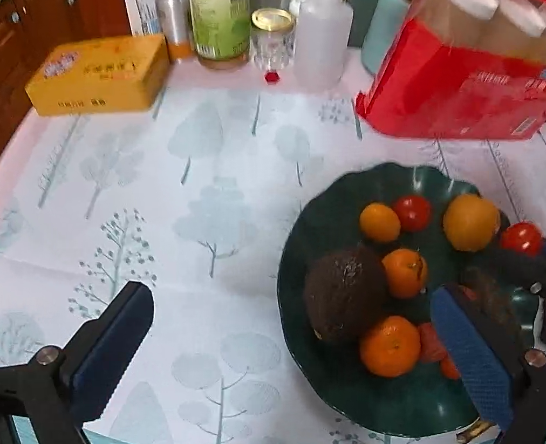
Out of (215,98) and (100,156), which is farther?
(215,98)

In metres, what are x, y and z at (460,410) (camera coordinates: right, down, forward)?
(0.143, 0.152, 0.199)

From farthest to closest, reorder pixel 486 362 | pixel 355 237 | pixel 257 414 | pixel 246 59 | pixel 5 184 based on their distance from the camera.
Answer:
pixel 246 59 → pixel 5 184 → pixel 355 237 → pixel 257 414 → pixel 486 362

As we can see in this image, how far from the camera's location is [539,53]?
0.716 ft

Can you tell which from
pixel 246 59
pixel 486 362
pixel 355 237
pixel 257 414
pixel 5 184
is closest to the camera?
pixel 486 362

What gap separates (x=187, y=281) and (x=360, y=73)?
34.3cm

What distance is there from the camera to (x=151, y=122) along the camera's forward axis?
352 millimetres

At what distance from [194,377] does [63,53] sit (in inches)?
17.22

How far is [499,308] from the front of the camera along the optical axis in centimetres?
21.5

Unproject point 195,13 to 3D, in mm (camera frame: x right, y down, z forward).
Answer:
(-94, -239, 324)

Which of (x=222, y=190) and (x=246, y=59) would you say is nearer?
(x=222, y=190)

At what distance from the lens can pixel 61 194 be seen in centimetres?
30.2

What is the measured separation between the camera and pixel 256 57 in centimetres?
40.1

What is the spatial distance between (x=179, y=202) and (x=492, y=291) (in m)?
0.289

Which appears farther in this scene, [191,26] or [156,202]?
[191,26]

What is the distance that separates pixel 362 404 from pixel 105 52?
467mm

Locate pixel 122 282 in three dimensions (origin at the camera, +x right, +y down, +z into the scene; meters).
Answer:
(-0.129, 0.054, 0.263)

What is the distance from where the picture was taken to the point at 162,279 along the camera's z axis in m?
0.267

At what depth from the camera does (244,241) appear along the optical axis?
287 mm

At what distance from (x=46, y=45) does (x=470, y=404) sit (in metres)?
1.720

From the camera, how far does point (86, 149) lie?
13.01 inches

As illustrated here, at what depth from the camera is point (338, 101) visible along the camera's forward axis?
377 mm

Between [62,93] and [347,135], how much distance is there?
0.352 metres
